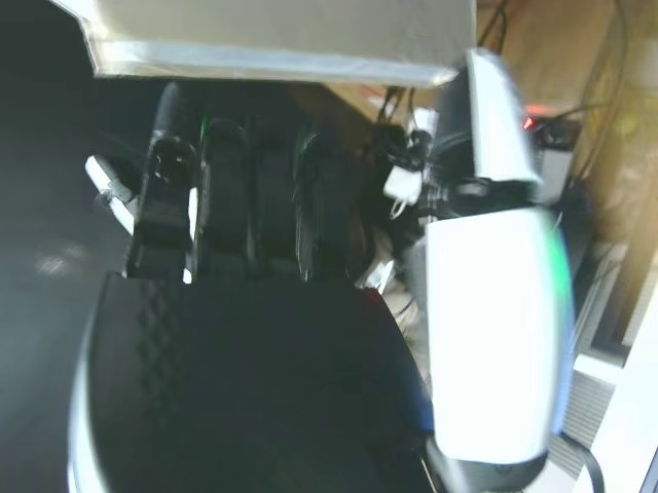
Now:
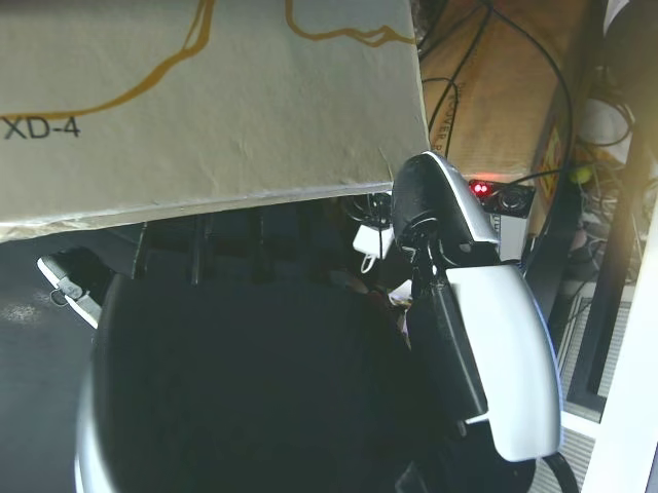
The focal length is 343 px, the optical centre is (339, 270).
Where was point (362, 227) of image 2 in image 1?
[395, 168]
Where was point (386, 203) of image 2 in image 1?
[423, 141]
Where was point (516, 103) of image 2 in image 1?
[569, 31]
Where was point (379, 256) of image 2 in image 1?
[410, 201]
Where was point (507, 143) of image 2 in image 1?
[556, 74]
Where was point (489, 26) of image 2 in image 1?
out of view
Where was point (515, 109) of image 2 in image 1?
[568, 38]
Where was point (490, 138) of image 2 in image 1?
[539, 68]
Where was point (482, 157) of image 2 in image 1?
[528, 89]
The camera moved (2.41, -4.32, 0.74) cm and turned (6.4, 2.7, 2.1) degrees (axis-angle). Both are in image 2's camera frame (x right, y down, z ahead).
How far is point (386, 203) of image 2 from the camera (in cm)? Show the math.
Match in image 1: (423, 141)
Lens distortion: small
Without the rotation = (423, 141) rotated by (-6.4, -2.7, -2.1) degrees = (400, 182)
Parallax in y = 182 − 203 = -21 px
Pixels from centre = 182 − 270 = -88 px
Depth = (focal length × move down − pixels from centre × move ahead) / parallax = (343 × (-4.32) − (-88) × 0.74) / (-21) = (-1481.76 − (-65.12)) / (-21) = -1416.64 / (-21) = 67.5 cm
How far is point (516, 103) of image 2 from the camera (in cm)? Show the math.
Match in image 1: (569, 31)
Lens distortion: too large to triangulate
Estimated depth ≈ 52.8 cm
